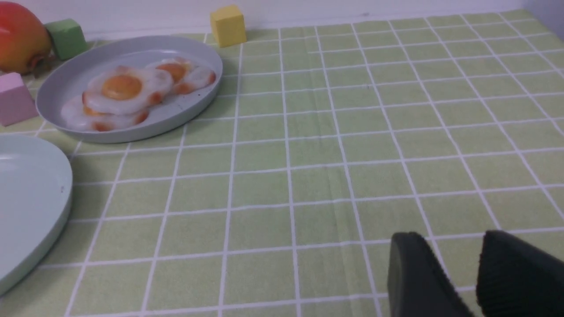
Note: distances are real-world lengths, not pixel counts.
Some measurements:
Measured point to point, point (222, 125) and point (430, 200) are 20.1 cm apart.
Measured point to point, point (90, 266) and point (87, 72) are 27.5 cm apart.
Measured point to point, point (464, 124) and point (356, 162) are 11.2 cm apart.
The depth of point (90, 266) is 27.8 cm.
Point (464, 124) lies at roughly 36.6 cm from the camera.
The depth offset of point (87, 72) relative to point (222, 125) is 7.8 cm.
The depth of point (356, 162) is 33.7 cm.
